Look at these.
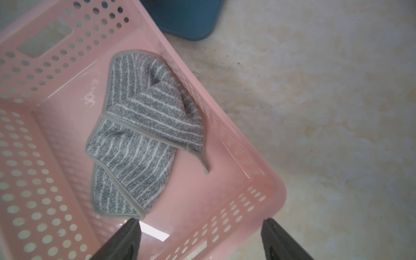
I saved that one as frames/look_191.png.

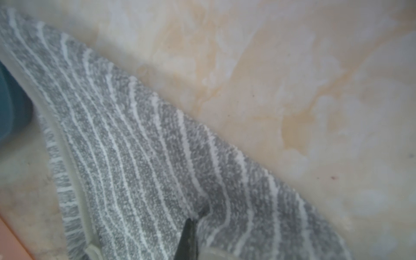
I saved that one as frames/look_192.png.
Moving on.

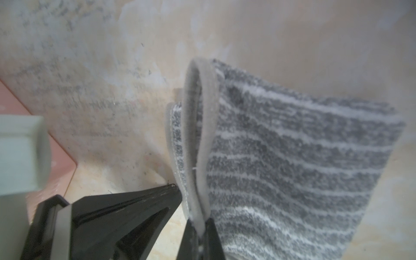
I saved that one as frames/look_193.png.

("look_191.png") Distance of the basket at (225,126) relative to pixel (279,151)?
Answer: Approx. 117 mm
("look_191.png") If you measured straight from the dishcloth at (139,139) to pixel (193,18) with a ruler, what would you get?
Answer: Approx. 209 mm
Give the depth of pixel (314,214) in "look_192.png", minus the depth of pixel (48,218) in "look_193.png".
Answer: -38 mm
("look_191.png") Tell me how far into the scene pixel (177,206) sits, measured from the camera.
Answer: Approx. 213 mm
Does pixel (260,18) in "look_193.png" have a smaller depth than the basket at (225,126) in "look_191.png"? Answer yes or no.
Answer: Yes
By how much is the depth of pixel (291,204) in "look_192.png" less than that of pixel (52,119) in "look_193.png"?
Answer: 118 mm
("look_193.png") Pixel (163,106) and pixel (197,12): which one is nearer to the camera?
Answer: Pixel (197,12)
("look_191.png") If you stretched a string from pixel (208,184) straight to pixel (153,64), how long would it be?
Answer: Approx. 190 mm
